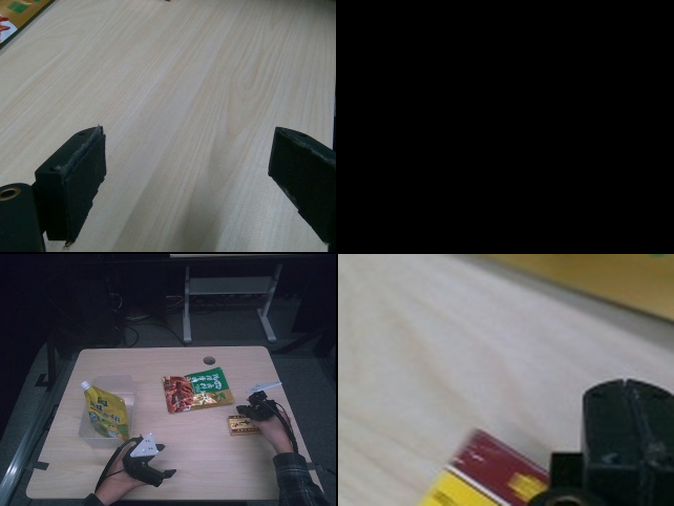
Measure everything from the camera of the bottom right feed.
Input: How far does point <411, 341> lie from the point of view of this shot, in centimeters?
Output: about 16.9 cm
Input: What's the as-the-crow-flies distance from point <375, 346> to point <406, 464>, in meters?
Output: about 0.041 m
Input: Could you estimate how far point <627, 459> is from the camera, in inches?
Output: about 3.0 in
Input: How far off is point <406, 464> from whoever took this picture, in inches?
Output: about 6.0 in
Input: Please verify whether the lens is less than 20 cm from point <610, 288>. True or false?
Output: true
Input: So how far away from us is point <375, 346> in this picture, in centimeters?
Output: about 17.1 cm
